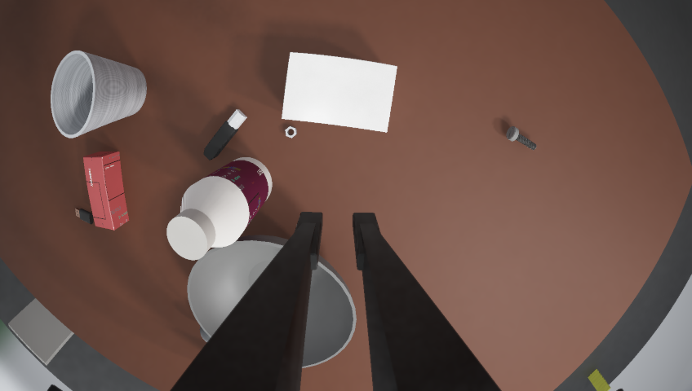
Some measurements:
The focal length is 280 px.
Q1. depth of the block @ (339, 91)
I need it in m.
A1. From where the picture was taken, the block @ (339, 91) is about 0.200 m away.

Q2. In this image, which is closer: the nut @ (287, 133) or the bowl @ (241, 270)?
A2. In the depth comparison of the nut @ (287, 133) and the bowl @ (241, 270), the closer one is the nut.

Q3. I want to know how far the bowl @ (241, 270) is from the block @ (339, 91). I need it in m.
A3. Straight-line distance, the bowl @ (241, 270) to the block @ (339, 91): 0.220 m.

